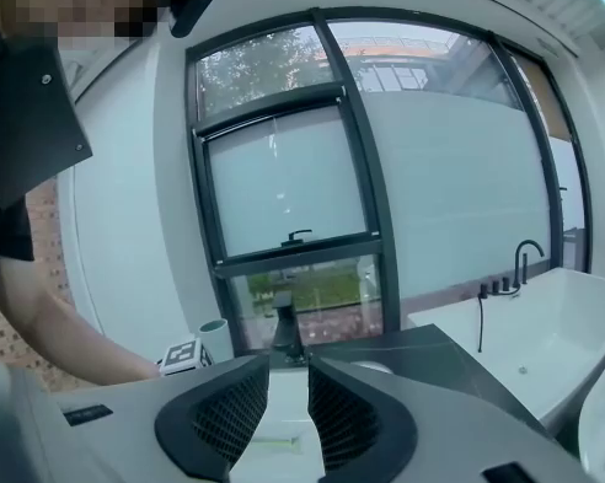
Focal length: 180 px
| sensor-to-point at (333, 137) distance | 1.171 m |
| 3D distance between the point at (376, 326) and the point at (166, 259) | 1.428 m |
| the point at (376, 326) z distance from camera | 1.203 m |
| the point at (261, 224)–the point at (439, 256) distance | 1.260 m |
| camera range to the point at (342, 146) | 1.169 m |
